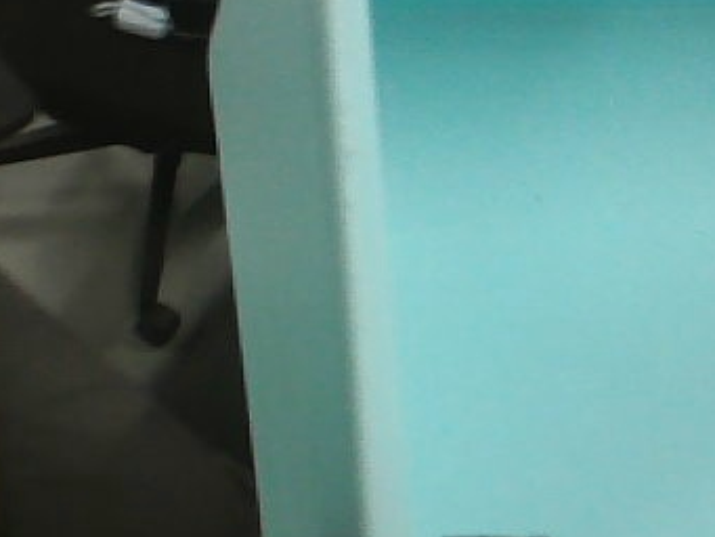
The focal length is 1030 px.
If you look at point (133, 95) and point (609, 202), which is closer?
point (609, 202)

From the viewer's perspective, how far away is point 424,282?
236mm

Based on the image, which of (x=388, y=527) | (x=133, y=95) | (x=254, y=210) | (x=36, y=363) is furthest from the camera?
(x=133, y=95)

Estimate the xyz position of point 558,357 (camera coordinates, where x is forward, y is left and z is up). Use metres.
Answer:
(0.230, -0.045, -0.020)

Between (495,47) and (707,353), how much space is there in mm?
87

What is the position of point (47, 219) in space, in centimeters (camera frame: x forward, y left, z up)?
(143.9, 42.9, 6.8)

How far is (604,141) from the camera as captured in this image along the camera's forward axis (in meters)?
0.237

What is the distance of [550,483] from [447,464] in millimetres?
23

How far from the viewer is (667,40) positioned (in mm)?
247

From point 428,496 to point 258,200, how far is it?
8.1 centimetres

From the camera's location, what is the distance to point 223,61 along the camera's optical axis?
228 millimetres

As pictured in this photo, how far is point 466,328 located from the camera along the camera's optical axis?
23.3 centimetres

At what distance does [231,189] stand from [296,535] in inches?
3.24

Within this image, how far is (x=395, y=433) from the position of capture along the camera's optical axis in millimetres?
114

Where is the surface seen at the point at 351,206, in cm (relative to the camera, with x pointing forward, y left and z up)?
(12.0, 0.1, 0.7)

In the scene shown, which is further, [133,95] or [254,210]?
[133,95]

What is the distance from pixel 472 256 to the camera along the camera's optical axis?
0.774ft

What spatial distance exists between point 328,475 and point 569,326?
11.1 centimetres

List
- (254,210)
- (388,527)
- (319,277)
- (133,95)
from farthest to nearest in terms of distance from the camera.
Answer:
(133,95)
(254,210)
(319,277)
(388,527)

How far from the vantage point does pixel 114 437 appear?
77.4cm

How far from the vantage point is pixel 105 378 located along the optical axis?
81.3 centimetres

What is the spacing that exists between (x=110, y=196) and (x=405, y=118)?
1284 millimetres
